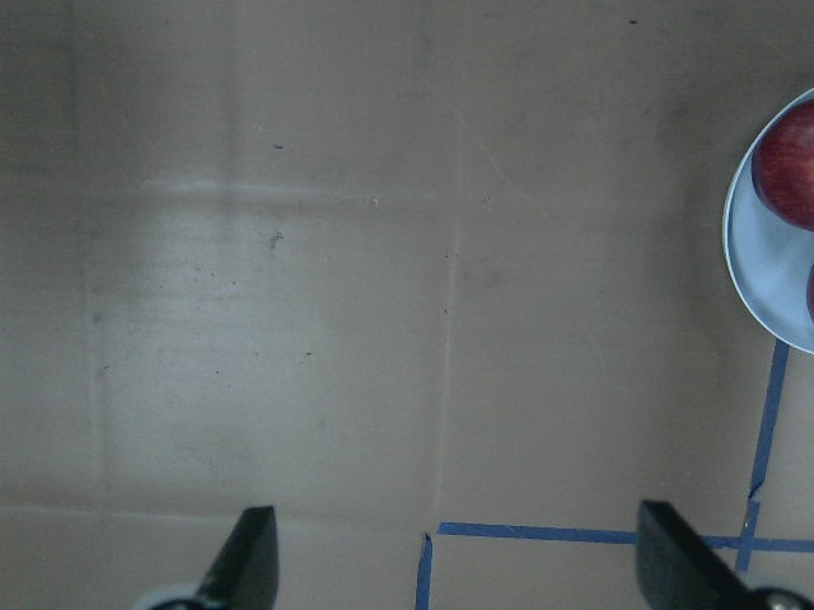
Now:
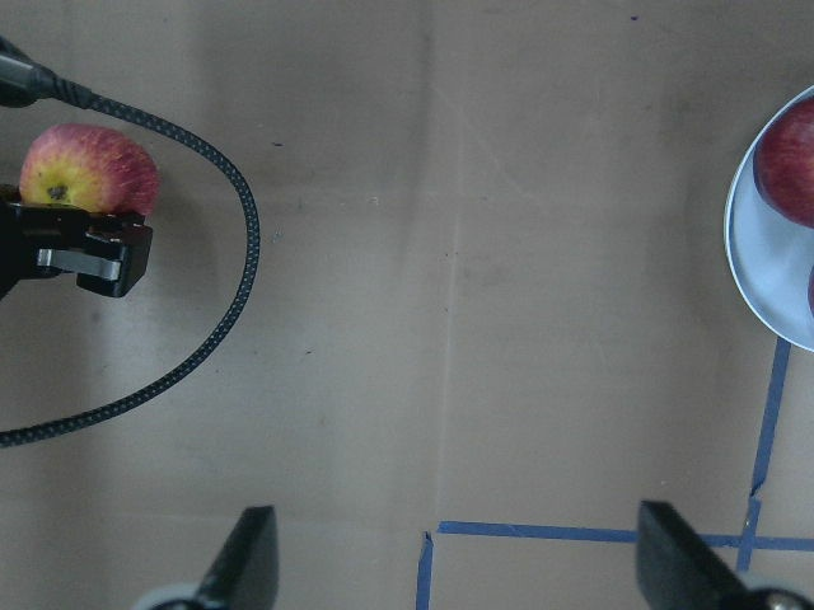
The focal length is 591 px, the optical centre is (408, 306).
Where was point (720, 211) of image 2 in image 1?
[719, 213]
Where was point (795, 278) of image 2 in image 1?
[794, 281]
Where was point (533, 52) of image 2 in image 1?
[533, 55]
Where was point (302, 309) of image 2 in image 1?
[302, 310]
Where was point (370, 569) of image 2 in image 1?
[370, 570]
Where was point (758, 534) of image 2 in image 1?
[757, 535]
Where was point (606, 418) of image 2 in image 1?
[605, 420]
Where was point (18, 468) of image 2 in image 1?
[18, 468]
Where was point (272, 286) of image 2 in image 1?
[272, 287]
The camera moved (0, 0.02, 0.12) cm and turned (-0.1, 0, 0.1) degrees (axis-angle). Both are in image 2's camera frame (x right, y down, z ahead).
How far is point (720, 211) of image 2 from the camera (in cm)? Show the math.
Same point in image 1: (719, 213)
Lens distortion: small
Without the rotation = (719, 213) rotated by (0.1, 0, -0.1) degrees = (719, 211)
Disparity in x = 719 - 720 = -1 px, too small to triangulate
Depth: about 39.0 cm
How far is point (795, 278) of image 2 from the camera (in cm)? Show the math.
Same point in image 1: (794, 281)
Lens distortion: small
Without the rotation = (794, 281) rotated by (0.1, 0, -0.1) degrees = (794, 279)
Disparity in x = 794 - 795 = -1 px, too small to triangulate
Depth: about 39.2 cm
